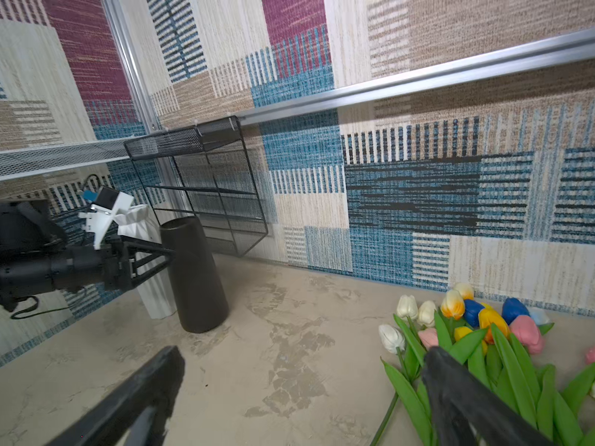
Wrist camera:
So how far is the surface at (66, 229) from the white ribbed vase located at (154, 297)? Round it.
34 centimetres.
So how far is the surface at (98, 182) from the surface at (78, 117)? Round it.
17 centimetres.
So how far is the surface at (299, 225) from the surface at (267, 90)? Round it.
32 centimetres.
